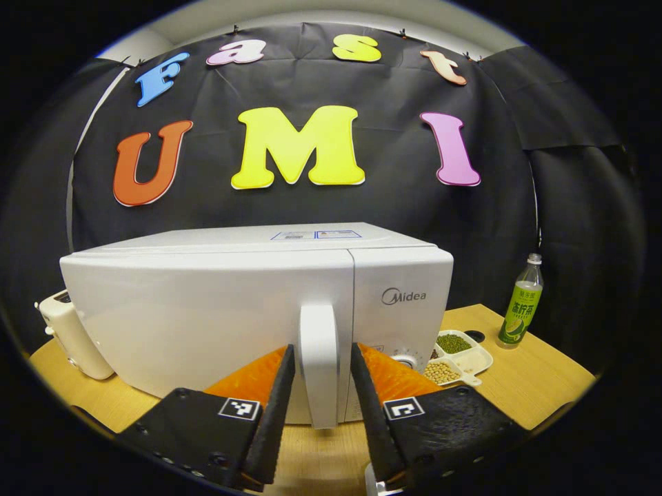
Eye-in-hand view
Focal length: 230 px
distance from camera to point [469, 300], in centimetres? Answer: Approx. 58.4 cm.
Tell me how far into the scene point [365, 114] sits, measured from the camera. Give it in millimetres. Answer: Approx. 511 mm.
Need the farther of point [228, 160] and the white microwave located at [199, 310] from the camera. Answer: Point [228, 160].
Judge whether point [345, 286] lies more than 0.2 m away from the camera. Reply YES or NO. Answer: NO.
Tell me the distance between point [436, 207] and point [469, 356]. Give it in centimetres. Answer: Approx. 43.7 cm.
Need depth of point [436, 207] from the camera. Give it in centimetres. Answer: Approx. 55.0 cm.
